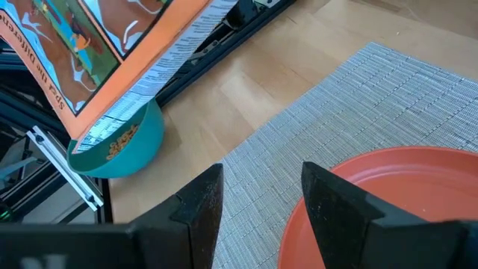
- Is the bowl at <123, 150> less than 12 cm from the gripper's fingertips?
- no
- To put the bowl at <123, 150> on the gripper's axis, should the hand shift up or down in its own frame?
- down
